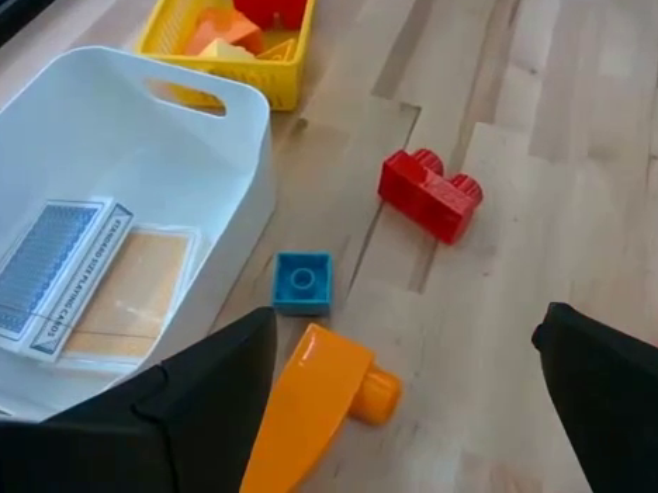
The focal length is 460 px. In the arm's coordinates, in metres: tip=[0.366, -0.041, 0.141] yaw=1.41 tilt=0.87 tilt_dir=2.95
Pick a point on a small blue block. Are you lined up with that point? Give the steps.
Small blue block: pixel (302, 281)
Going straight down, the gripper lands at: (379, 416)
Offset right in the image ~ -0.043 m
Offset up in the image ~ 0.075 m
Image right, in the arm's axes = (cos(yaw), sin(yaw)) = (cos(1.41), sin(1.41)) = (0.160, 0.987)
Image up, in the arm's axes = (-sin(yaw), cos(yaw)) = (-0.987, 0.160)
Move = offset right * image right + offset up * image up = -0.043 * (0.160, 0.987) + 0.075 * (-0.987, 0.160) = (-0.081, -0.030) m
Target = tip + move = (0.366, -0.041) + (-0.081, -0.030) = (0.285, -0.071) m
Length of the move = sqrt((-0.081)**2 + (-0.030)**2) = 0.086 m
Lined up (within 0.02 m)? 0.086 >= 0.02, so no
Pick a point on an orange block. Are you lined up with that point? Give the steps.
Orange block: pixel (321, 401)
Going straight down, the gripper lands at: (379, 416)
Offset right in the image ~ -0.028 m
Offset up in the image ~ 0.006 m
Image right, in the arm's axes = (cos(yaw), sin(yaw)) = (cos(1.41), sin(1.41)) = (0.160, 0.987)
Image up, in the arm's axes = (-sin(yaw), cos(yaw)) = (-0.987, 0.160)
Move = offset right * image right + offset up * image up = -0.028 * (0.160, 0.987) + 0.006 * (-0.987, 0.160) = (-0.010, -0.027) m
Target = tip + move = (0.366, -0.041) + (-0.010, -0.027) = (0.356, -0.068) m
Length of the move = sqrt((-0.010)**2 + (-0.027)**2) = 0.029 m
Lined up (within 0.02 m)? 0.029 >= 0.02, so no
